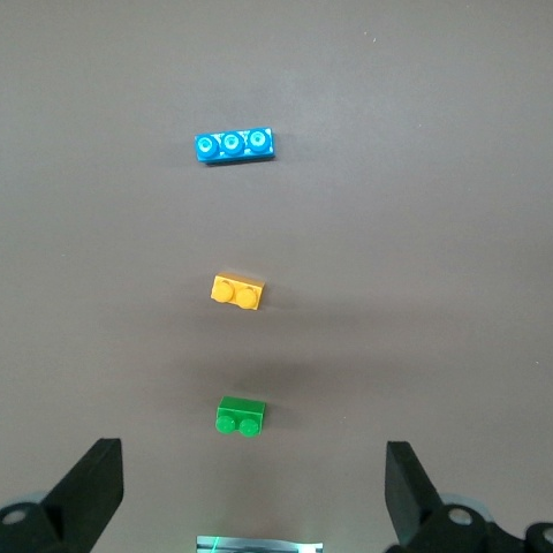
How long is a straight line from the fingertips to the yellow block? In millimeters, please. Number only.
413
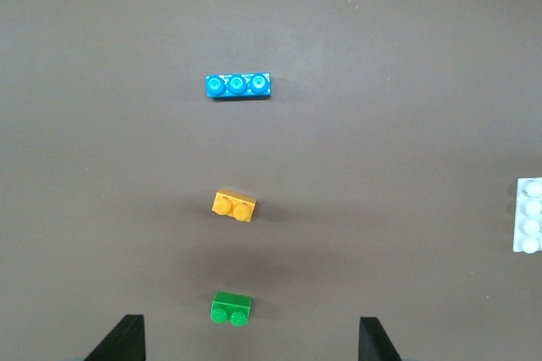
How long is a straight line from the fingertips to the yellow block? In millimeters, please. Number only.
403
